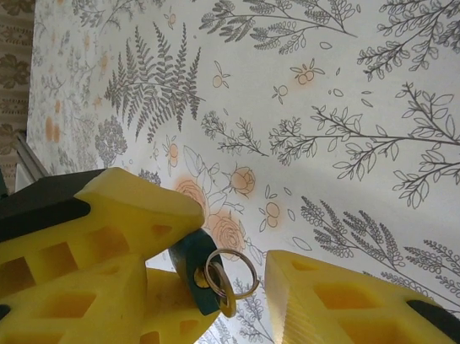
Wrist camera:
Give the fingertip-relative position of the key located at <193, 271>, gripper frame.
left 0.3 cm / down 0.2 cm / forward 0.0 cm
